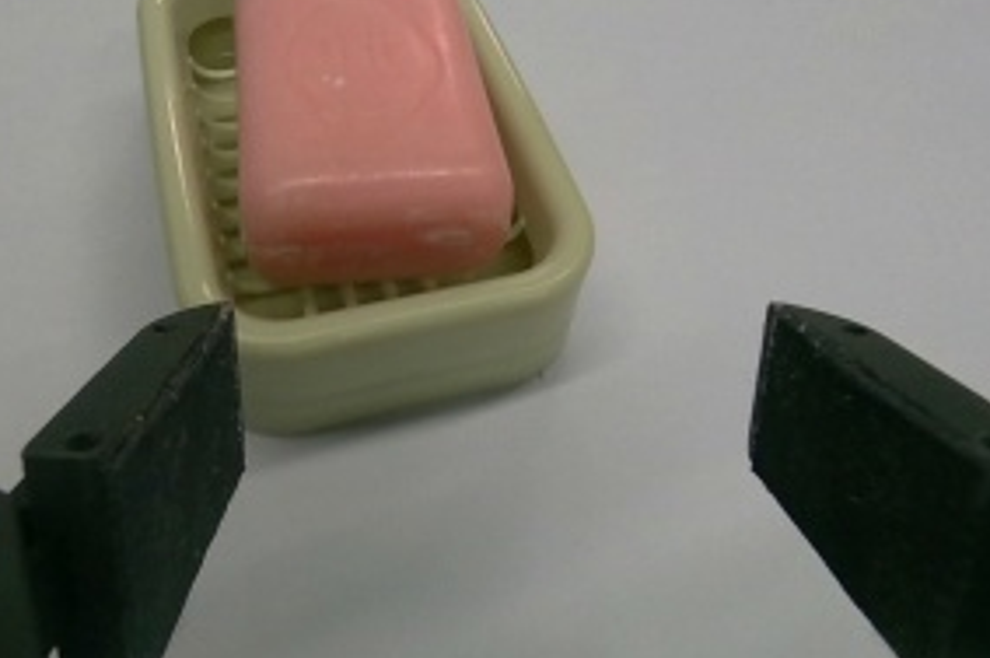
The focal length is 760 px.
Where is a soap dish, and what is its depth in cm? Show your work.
Pixel: (421, 358)
Endpoints: (161, 212), (549, 140)
Size in the image = √((549 − 161)² + (212 − 140)²) = 395 px
True size ≈ 8.4 cm
Distance = focal length × true size / size in the image = 760 × 8.4 / 395 = 16.2 cm
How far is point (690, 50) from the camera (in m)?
0.239
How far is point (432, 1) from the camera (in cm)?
16.9
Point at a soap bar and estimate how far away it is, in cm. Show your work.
Pixel: (365, 117)
Endpoints: (240, 127), (495, 116)
Size in the image = √((495 − 240)² + (127 − 116)²) = 255 px
True size ≈ 5.1 cm
Distance = focal length × true size / size in the image = 760 × 5.1 / 255 = 15.2 cm
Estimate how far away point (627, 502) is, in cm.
15.7
